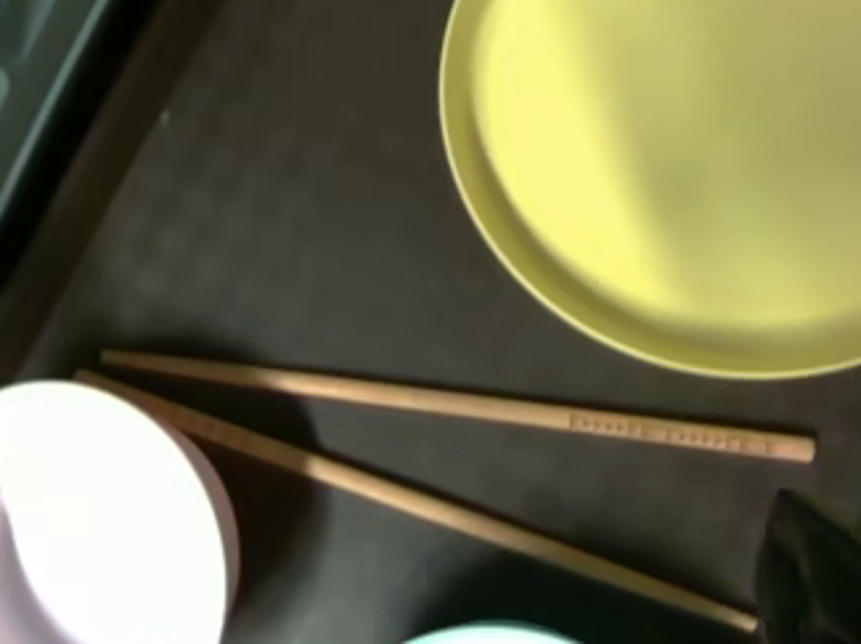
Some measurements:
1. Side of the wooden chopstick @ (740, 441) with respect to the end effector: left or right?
It's right for the wooden chopstick @ (740, 441).
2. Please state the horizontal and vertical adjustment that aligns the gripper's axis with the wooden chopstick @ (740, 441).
The alignment correction needed for the wooden chopstick @ (740, 441) in the end effector's frame is 0.127m to the right and 0.096m down.
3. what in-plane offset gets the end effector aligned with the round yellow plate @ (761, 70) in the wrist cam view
Needs 0.141m to the right and 0.007m up to point at the round yellow plate.
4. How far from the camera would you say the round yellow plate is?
0.285m.
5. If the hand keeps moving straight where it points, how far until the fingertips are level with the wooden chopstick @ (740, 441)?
0.150m forward.
